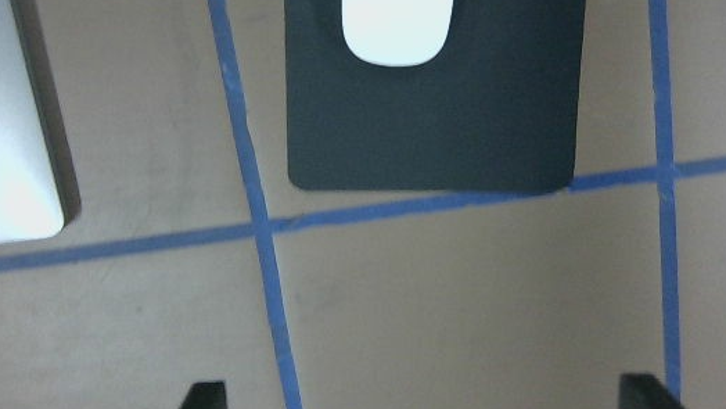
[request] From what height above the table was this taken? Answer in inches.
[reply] 14.3 inches
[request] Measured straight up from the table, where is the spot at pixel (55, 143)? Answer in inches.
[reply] 0.0 inches
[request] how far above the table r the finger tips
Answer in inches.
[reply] 8.6 inches
